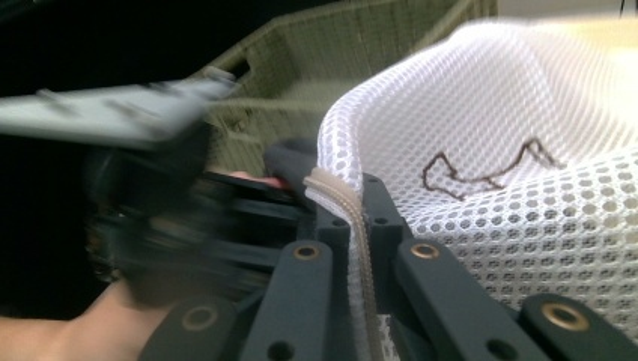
Identify whichever of the spot at [397, 26] and the spot at [220, 279] lies farther from the camera.

the spot at [397, 26]

Identify whichever of the spot at [118, 202] and the spot at [318, 81] lies farther from the camera.

the spot at [318, 81]

Identify whichever of the spot at [128, 233] and the spot at [101, 119] lies farther from the camera.

the spot at [128, 233]

